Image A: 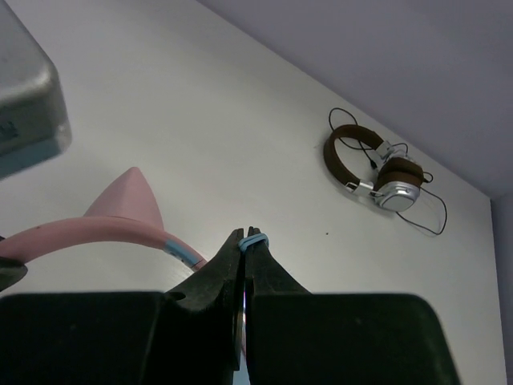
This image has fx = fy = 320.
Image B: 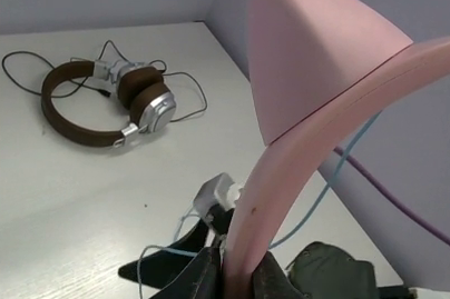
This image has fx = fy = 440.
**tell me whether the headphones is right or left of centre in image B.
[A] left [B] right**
A

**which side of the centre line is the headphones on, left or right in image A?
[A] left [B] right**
B

